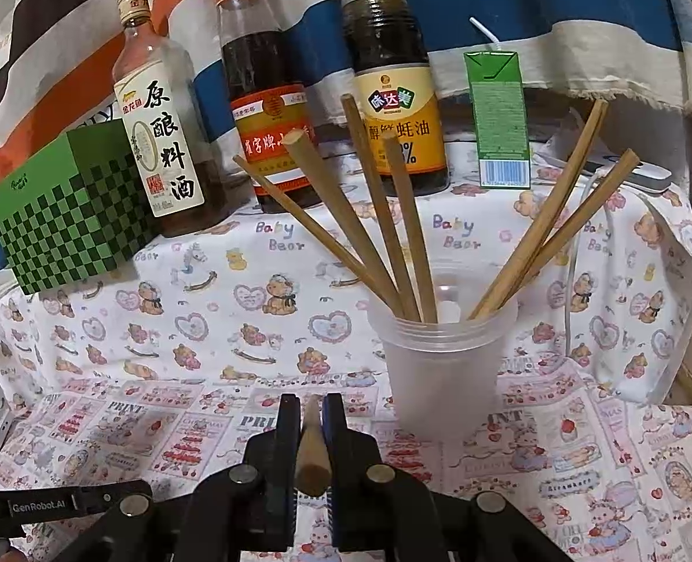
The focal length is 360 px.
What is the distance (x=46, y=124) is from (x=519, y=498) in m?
0.575

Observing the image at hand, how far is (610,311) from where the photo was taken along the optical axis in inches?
9.86

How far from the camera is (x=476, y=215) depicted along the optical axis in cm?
24.4

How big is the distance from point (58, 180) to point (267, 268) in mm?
205

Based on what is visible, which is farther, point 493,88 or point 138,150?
point 138,150

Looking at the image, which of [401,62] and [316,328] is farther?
[316,328]

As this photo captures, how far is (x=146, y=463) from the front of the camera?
236 mm

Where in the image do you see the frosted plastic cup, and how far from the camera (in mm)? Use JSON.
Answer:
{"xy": [446, 362], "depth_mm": 189}

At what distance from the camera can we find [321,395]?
0.295 metres

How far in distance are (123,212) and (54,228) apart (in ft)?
0.240

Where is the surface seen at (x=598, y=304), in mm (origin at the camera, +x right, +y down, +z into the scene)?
(230, 15, 263)

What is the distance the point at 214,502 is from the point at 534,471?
0.696ft

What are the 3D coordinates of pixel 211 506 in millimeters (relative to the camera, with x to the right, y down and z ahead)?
(-27, 46, 58)

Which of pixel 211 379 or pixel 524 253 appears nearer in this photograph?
pixel 524 253

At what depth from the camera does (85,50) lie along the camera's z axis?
0.254 meters

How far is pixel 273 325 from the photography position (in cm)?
30.4

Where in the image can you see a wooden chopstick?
[311,452]

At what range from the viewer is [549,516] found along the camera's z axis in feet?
0.497

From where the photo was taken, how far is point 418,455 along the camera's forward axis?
8.71 inches
